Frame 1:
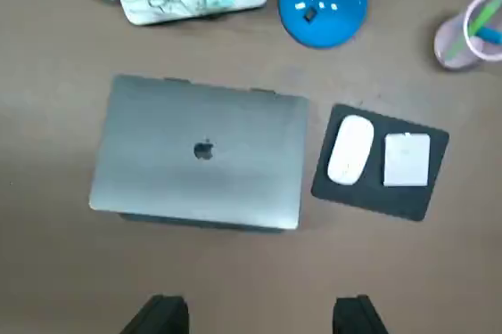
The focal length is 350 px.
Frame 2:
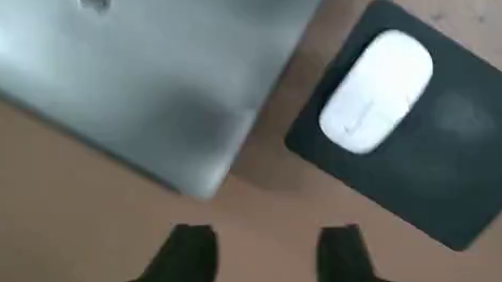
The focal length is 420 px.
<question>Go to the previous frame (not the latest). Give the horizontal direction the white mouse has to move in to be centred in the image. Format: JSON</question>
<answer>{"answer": "left"}</answer>
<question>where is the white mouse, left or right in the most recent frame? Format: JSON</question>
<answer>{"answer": "right"}</answer>
